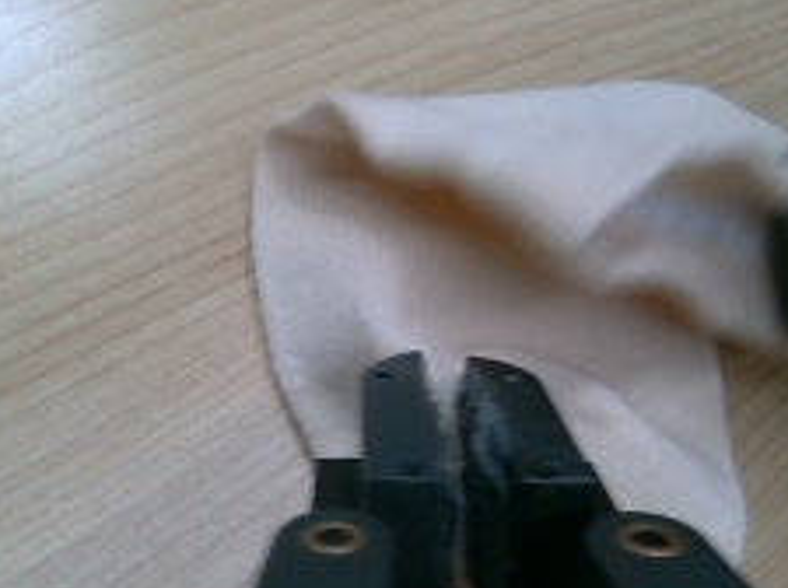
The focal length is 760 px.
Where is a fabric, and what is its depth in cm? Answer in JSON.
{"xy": [523, 225], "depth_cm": 11.0}
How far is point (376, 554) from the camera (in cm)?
6.9
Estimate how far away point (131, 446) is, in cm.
10.9
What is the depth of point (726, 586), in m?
0.06
